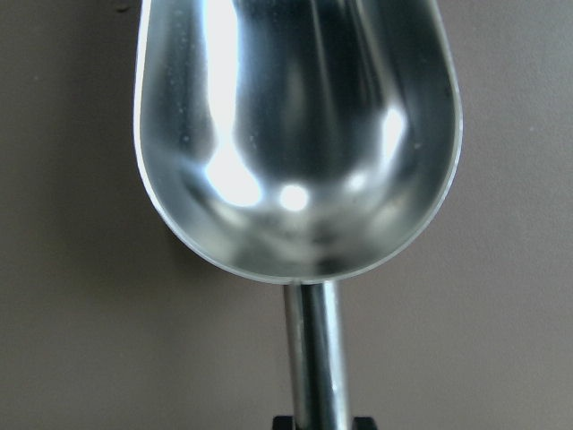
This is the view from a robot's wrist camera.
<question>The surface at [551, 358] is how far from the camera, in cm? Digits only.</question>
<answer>18.1</answer>
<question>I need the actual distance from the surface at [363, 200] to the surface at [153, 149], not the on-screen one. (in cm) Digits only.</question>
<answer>7.1</answer>
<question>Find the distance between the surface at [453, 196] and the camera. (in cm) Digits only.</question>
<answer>17.0</answer>
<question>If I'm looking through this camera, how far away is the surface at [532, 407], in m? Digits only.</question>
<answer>0.185</answer>
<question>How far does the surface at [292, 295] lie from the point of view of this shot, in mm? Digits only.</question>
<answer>134</answer>
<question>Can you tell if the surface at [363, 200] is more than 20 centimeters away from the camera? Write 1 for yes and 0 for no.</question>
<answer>0</answer>
